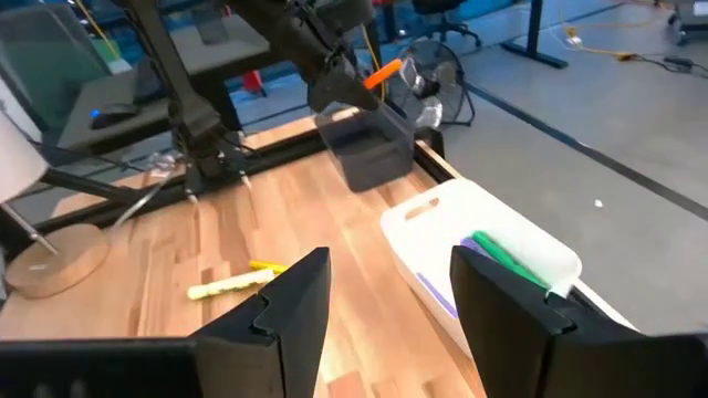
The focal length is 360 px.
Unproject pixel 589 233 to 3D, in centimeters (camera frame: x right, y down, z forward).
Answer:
(98.2, 15.3, 152.3)

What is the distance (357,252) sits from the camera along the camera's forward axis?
0.522 meters

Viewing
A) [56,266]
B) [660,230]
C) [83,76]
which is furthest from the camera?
[83,76]

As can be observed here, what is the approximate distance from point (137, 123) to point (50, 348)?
1.066 meters

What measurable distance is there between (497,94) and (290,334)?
9.530 feet

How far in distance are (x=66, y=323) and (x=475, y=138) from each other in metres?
2.161

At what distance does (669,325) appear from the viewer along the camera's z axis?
3.845ft

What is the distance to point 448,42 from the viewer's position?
144.91 inches

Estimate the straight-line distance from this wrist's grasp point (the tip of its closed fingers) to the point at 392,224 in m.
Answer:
0.349

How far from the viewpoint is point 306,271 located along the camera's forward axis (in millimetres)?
87

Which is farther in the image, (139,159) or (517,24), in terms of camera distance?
(517,24)

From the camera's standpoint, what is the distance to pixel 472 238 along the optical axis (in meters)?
0.475

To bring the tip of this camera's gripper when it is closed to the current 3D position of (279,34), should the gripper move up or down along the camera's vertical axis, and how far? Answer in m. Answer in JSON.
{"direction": "up", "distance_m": 0.190}

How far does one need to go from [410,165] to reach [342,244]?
0.198m

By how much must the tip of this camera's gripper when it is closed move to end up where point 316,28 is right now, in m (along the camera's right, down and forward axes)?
(-0.057, -0.199, 0.269)

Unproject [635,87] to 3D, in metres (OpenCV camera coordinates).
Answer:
(1.856, -0.746, 2.385)

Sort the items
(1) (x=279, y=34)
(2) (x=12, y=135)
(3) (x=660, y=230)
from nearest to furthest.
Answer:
(1) (x=279, y=34)
(2) (x=12, y=135)
(3) (x=660, y=230)

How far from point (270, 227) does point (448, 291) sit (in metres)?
0.313

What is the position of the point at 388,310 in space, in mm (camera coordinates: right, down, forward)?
(35, 137, 438)

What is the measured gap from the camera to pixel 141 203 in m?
0.668

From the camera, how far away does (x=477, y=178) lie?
76.96 inches

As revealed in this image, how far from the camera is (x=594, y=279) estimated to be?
4.444 ft

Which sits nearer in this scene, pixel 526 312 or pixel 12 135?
pixel 526 312

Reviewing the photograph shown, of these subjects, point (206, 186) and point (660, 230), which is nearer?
point (206, 186)

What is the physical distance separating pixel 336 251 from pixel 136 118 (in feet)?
2.462

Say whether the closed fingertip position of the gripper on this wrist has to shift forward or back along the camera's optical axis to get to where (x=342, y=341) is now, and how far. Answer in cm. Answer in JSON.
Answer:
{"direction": "forward", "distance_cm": 30.9}

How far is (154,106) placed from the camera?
97.5 cm
